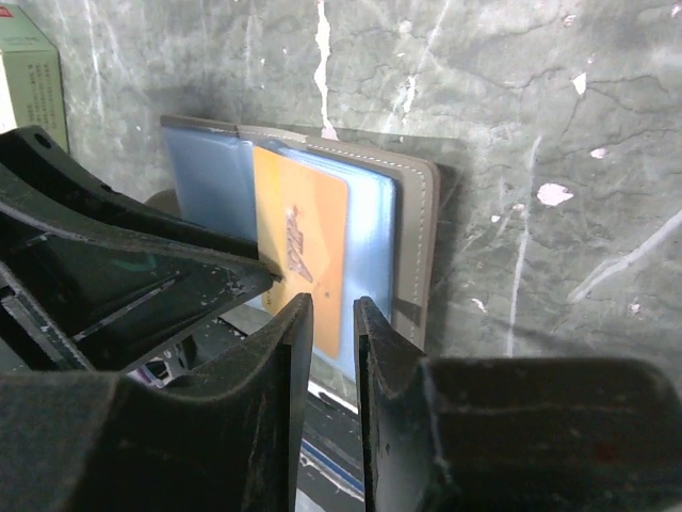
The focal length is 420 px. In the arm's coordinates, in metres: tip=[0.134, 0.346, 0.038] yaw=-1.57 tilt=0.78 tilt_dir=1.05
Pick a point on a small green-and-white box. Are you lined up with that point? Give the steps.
Small green-and-white box: at (32, 96)
Where the gripper would land if lowered straight down: (360, 286)
Gap right in the picture ≈ -0.279 m
Gap up in the picture ≈ 0.037 m
Picture right, in the arm's axes = (cos(yaw), sin(yaw)) = (cos(-1.57), sin(-1.57)) = (0.001, -1.000)
Picture up, in the arm's axes = (-sin(yaw), cos(yaw)) = (1.000, 0.001)
Move = gap right × picture right + gap up × picture up = -0.279 × (0.001, -1.000) + 0.037 × (1.000, 0.001) = (0.037, 0.279) m
Goal = tip + move = (0.134, 0.346) + (0.037, 0.279) = (0.171, 0.625) m
Length of the move = √(0.037² + 0.279²) = 0.281 m
Lined up (within 0.02 m)? 0.281 ≥ 0.02, so no
